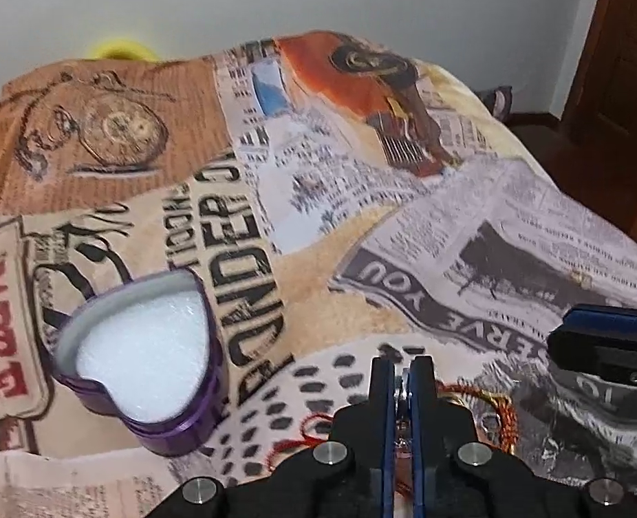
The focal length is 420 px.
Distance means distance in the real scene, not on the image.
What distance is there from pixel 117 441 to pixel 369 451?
0.583ft

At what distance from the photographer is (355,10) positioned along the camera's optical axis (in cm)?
133.3

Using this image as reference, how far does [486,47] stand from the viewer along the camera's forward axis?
1.604m

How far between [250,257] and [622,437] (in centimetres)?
25.1

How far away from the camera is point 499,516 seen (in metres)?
0.056

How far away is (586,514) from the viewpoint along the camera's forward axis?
0.053 m

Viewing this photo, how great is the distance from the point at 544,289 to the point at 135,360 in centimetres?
25.9

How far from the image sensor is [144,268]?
28.0 centimetres

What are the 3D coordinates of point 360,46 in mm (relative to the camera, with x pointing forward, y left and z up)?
(702, -61, 388)

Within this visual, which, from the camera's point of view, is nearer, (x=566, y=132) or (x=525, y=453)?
(x=525, y=453)

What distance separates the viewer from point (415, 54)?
1533 millimetres

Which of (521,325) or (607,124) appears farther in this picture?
(607,124)

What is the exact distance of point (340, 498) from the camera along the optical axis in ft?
0.233

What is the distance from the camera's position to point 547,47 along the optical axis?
1689mm

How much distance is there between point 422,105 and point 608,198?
4.756ft

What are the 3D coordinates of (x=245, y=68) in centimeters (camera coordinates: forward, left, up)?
(71.6, 14.7, 34.5)

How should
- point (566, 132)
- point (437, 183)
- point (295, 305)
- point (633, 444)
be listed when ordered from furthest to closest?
point (566, 132) > point (437, 183) > point (295, 305) > point (633, 444)

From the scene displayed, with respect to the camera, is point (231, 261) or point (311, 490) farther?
point (231, 261)

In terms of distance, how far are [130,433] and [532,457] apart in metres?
0.201

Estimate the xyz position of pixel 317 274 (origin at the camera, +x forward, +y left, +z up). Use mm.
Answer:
(259, 1, -9)

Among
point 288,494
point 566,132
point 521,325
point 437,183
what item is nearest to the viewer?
point 288,494

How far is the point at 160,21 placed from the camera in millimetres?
1131

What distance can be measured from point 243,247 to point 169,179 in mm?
251
